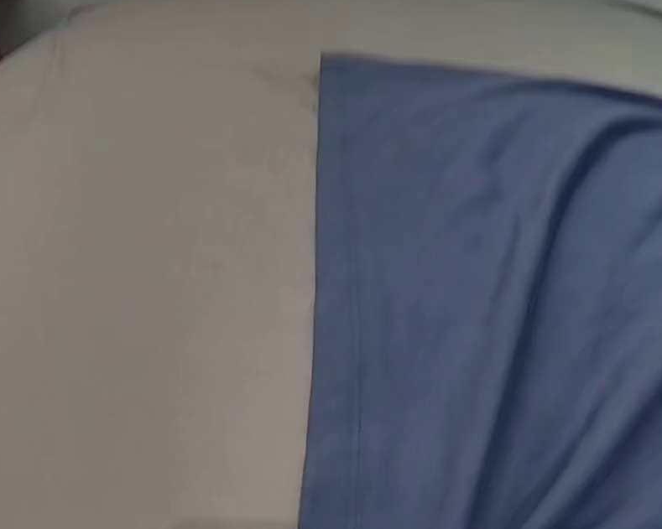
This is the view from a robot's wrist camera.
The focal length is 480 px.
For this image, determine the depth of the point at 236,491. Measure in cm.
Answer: 14.8 cm
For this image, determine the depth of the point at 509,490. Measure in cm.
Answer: 14.2 cm
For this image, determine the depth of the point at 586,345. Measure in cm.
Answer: 19.2 cm
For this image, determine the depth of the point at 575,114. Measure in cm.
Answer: 38.3 cm
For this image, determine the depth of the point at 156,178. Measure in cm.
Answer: 30.6 cm
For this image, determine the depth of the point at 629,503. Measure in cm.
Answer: 13.4 cm
